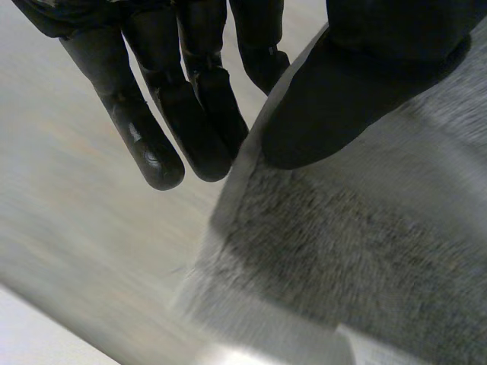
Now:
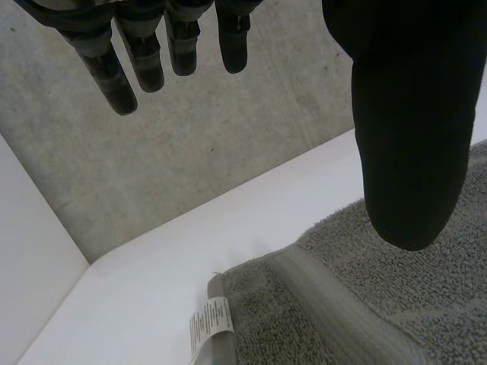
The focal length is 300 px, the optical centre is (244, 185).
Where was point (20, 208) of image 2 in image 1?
out of view
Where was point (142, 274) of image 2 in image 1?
out of view
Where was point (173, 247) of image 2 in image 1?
out of view
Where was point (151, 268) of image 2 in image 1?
out of view
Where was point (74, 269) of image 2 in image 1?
out of view
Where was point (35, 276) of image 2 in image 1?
out of view
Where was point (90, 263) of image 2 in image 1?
out of view
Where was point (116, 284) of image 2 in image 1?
out of view
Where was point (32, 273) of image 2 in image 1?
out of view
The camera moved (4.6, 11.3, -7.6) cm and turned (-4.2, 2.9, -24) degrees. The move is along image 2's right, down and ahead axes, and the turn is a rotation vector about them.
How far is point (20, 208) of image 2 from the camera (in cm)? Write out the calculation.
In image 1: out of view, so can't triangulate
Estimated depth: about 52.9 cm
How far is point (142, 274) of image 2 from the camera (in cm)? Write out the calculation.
In image 1: out of view, so can't triangulate
Estimated depth: about 45.1 cm
